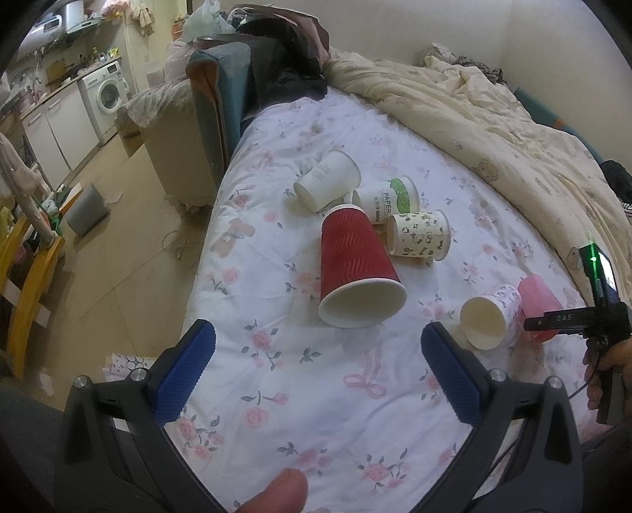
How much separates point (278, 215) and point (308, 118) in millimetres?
336

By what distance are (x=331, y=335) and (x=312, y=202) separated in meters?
0.177

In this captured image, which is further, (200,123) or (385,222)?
(200,123)

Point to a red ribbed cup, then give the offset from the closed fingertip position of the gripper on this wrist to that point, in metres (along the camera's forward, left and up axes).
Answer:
[355, 264], offset (0.087, -0.034, 0.025)

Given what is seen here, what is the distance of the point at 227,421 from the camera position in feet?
0.558

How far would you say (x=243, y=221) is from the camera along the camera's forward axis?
1.041 ft

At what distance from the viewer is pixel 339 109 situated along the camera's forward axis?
1.923ft

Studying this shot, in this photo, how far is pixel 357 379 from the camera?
223mm

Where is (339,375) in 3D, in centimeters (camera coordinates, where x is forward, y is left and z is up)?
(22.4, -2.2, -12.4)

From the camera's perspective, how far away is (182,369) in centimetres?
7.5

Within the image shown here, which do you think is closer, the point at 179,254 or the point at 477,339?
the point at 477,339

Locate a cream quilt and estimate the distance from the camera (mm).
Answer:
[493, 118], 608 mm

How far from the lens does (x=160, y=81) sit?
530mm

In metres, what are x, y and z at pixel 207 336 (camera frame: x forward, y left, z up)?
(0.100, 0.051, -0.039)

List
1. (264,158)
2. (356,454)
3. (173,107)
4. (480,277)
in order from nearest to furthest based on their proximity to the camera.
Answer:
(356,454) < (480,277) < (264,158) < (173,107)

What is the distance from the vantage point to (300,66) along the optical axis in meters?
0.830

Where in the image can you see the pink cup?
(539, 300)

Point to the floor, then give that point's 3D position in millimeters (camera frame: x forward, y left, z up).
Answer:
[119, 257], at (840, 908, -17)

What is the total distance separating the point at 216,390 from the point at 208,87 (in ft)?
1.521

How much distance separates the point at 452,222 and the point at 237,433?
0.432m

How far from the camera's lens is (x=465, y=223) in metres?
0.380
